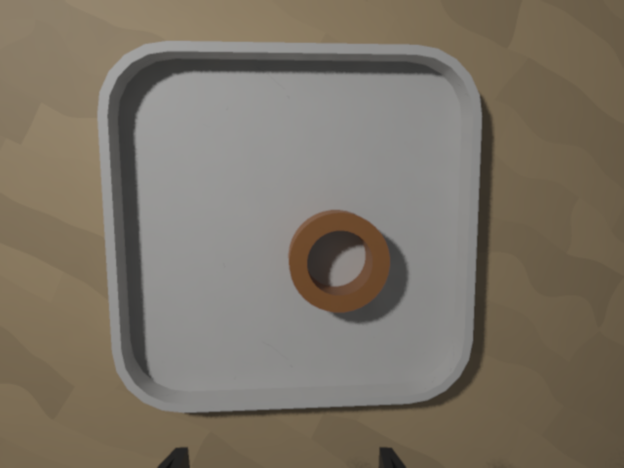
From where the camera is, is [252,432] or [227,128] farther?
[252,432]

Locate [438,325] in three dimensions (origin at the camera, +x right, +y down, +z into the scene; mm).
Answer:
(69, 49, 252)

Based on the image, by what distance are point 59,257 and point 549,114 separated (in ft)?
0.868

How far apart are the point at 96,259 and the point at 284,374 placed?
0.377 feet

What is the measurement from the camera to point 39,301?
9.39 inches

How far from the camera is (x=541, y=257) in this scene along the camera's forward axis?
0.255 metres

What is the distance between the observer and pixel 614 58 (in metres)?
0.244

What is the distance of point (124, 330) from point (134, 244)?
4.3cm

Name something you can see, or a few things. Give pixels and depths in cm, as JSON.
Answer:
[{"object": "tray", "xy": [241, 198], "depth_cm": 23.6}]

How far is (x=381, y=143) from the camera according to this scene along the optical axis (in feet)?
0.780

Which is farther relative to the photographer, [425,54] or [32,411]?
[32,411]

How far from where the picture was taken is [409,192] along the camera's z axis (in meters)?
0.242

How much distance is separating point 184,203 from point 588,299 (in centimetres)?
22.6

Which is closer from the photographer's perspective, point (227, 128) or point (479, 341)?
point (227, 128)

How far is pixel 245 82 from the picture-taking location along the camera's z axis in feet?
0.752

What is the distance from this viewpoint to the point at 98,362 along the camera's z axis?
24.5cm

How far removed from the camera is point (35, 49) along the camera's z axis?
0.223 m

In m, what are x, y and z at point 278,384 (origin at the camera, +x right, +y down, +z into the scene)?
(-0.018, 0.081, 0.250)
